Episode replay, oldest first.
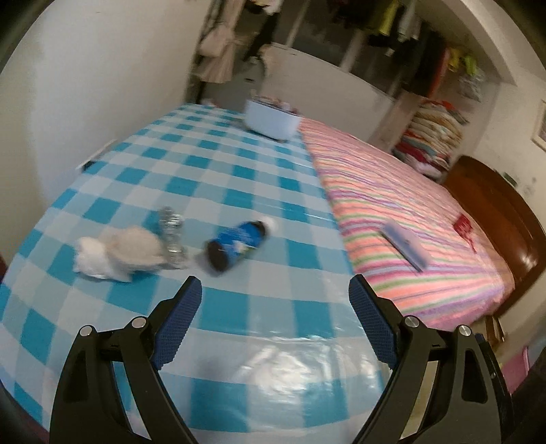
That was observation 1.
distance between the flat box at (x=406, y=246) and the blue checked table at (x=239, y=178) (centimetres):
40
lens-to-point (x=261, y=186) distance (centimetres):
45
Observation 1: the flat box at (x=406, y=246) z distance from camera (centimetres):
41
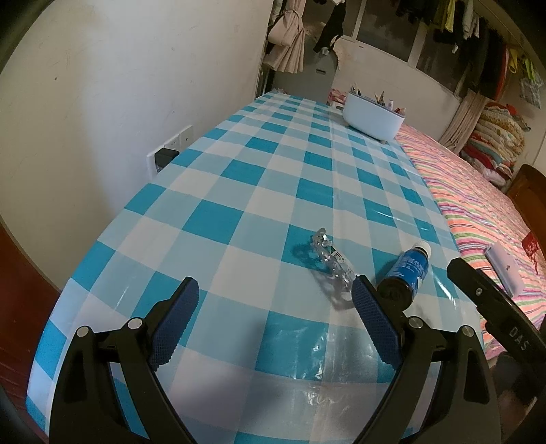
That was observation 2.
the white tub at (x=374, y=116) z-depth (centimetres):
54
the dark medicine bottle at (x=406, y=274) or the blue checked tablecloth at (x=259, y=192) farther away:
blue checked tablecloth
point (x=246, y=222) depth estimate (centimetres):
24
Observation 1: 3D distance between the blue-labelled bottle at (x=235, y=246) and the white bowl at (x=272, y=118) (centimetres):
55
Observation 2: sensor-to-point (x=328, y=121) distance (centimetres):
62
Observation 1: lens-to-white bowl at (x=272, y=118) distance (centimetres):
65
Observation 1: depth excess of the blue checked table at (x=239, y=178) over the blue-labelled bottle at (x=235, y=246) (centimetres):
20
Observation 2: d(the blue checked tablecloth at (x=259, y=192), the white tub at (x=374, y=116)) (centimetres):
50
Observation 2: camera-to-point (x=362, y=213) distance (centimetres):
30
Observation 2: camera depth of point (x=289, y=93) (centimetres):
172
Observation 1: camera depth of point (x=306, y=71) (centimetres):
205
